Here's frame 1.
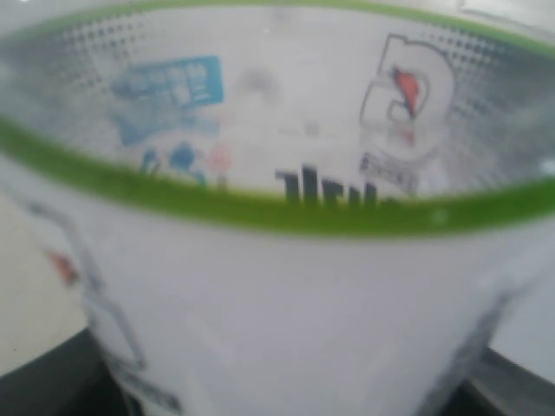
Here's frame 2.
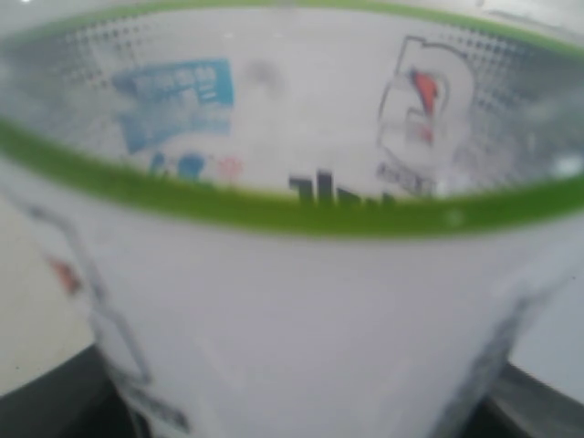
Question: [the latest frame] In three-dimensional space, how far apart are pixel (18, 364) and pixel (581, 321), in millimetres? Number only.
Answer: 234

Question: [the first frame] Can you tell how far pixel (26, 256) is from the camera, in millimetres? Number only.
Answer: 235

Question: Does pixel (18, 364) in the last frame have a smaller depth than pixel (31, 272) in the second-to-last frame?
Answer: Yes.

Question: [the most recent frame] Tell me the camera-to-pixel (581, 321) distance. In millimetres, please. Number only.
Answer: 179

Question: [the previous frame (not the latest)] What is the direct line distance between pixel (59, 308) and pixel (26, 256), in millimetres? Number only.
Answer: 48

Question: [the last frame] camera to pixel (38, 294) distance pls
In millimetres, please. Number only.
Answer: 221

